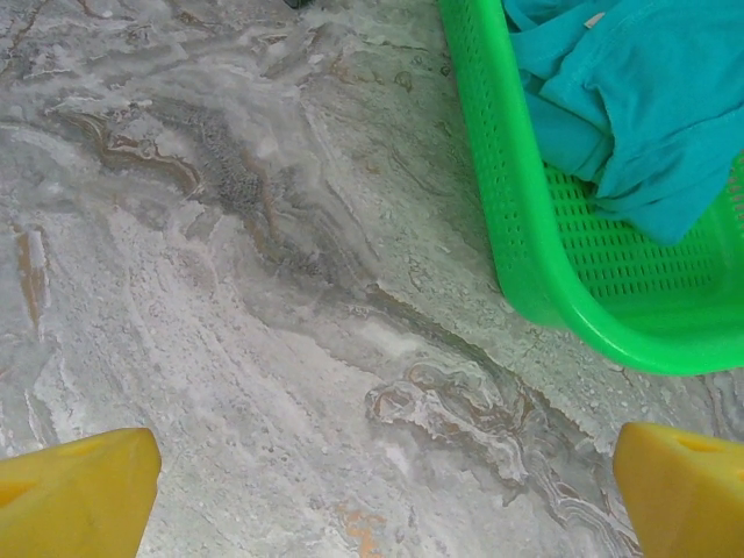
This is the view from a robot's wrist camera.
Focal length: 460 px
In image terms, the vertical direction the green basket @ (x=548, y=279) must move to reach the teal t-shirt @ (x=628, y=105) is up.
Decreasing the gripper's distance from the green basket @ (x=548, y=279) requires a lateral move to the right.
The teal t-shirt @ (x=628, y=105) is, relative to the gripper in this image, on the right.
